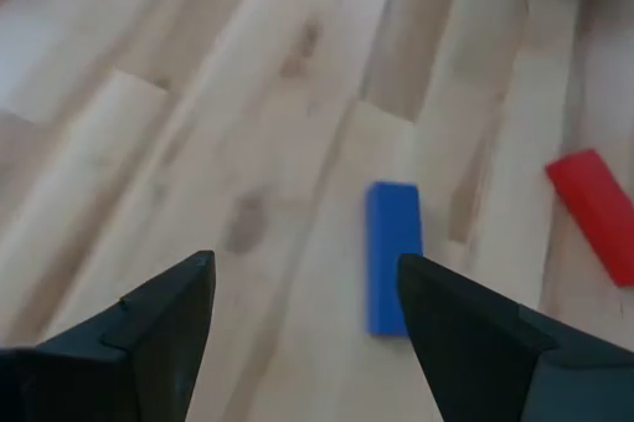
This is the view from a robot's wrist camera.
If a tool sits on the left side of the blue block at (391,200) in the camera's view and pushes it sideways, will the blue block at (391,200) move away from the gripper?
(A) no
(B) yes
B
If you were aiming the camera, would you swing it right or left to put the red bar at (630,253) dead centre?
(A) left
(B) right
B
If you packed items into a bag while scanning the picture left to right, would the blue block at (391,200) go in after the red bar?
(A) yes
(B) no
B
